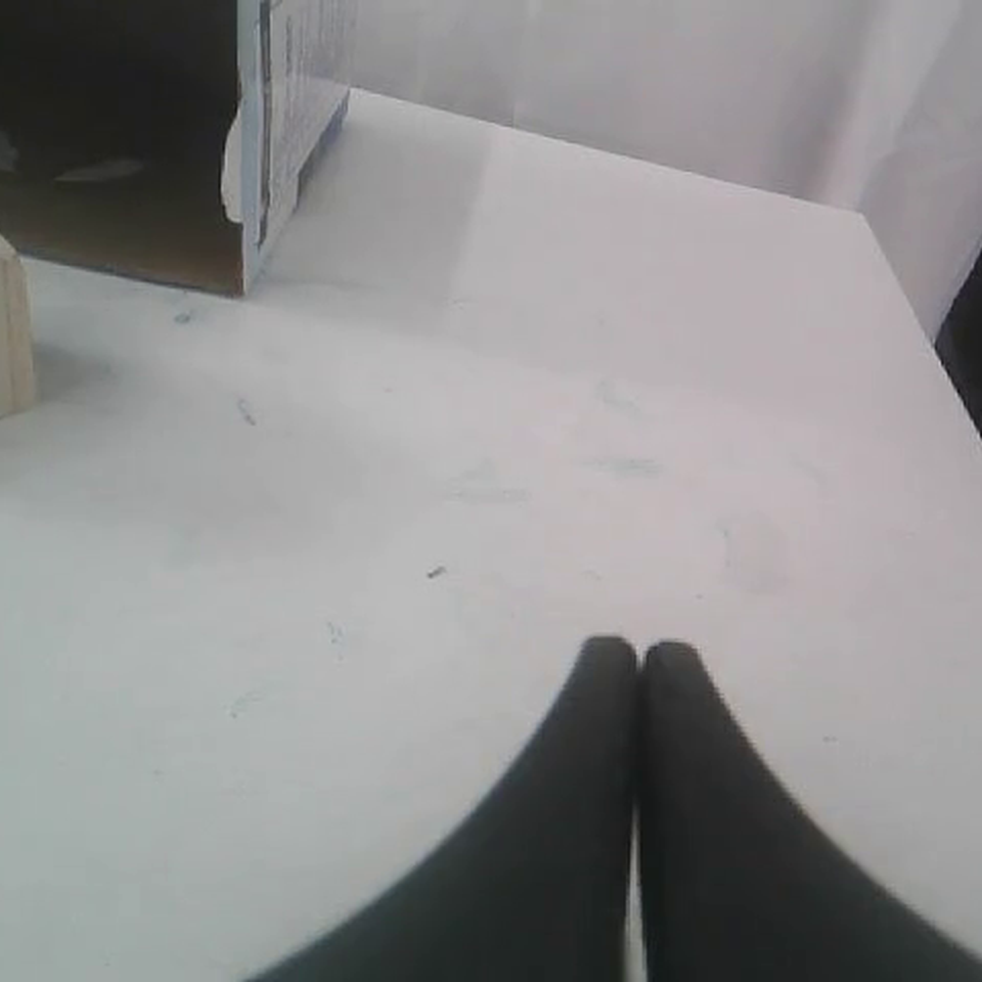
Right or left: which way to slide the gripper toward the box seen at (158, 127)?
Left

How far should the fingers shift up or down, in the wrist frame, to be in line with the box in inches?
2.0 inches up

